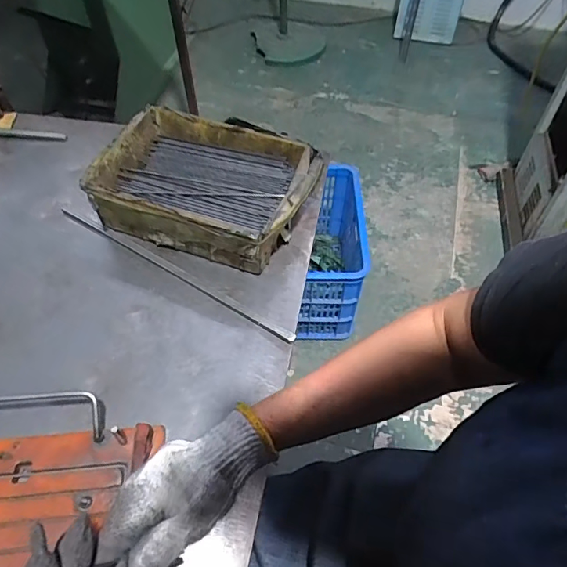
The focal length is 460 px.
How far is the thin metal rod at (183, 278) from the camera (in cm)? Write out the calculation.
Edge pixels: (64, 209), (294, 340)
Real span: about 32.3 cm
Apparent span = sqrt((294 - 64)^2 + (340 - 209)^2) = 265 px
Depth = focal length * real span / apparent span = 460 * 32.3 / 265 = 56.1 cm
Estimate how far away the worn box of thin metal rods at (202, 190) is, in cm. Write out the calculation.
Edge pixels: (98, 155), (295, 217)
Real span: about 26.8 cm
Apparent span = sqrt((295 - 98)^2 + (217 - 155)^2) = 207 px
Depth = focal length * real span / apparent span = 460 * 26.8 / 207 = 59.6 cm
